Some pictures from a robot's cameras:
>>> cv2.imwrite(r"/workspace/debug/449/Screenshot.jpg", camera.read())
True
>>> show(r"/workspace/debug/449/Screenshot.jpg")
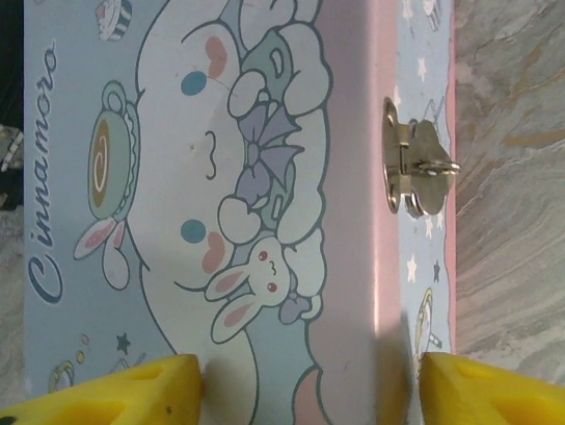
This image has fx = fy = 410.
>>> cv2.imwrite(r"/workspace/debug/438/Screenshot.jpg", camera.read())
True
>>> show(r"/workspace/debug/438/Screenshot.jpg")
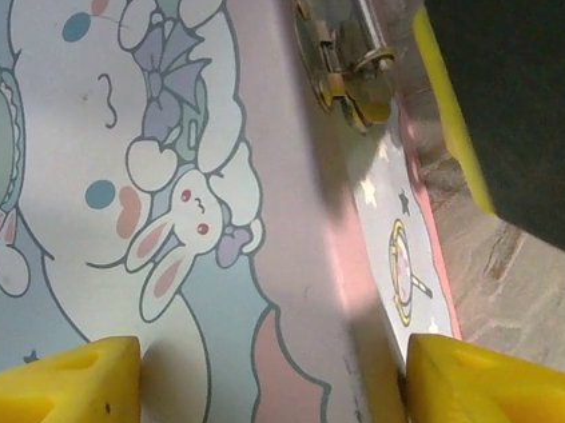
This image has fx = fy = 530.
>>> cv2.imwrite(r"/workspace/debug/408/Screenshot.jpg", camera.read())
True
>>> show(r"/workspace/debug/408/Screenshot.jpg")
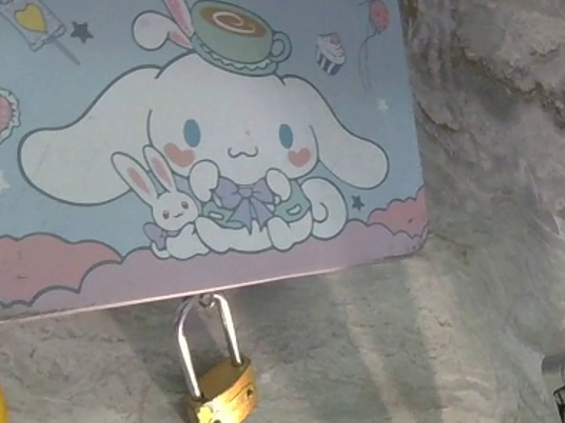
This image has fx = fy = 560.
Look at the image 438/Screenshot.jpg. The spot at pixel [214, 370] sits 8.7 cm from the camera.
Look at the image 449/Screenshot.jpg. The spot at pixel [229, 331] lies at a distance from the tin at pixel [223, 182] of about 3.5 cm.
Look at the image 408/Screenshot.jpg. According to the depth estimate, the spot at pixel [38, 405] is 19.7 cm from the camera.
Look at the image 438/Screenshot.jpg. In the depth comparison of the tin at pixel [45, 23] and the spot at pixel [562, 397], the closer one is the spot at pixel [562, 397].
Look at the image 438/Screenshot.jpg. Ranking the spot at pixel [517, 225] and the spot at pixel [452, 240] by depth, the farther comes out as the spot at pixel [452, 240].
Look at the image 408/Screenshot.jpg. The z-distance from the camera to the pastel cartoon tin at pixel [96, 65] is 14.8 cm.
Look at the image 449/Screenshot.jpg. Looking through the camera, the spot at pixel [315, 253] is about 8.3 cm away.
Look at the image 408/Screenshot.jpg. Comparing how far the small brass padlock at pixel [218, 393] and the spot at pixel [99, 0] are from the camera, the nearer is the spot at pixel [99, 0].
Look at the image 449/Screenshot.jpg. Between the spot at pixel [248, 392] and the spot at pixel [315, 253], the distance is 3.5 cm.
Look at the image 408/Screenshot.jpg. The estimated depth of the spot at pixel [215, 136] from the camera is 16.8 cm.
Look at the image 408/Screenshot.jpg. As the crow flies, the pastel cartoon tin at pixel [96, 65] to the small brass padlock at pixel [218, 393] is 13.1 cm.
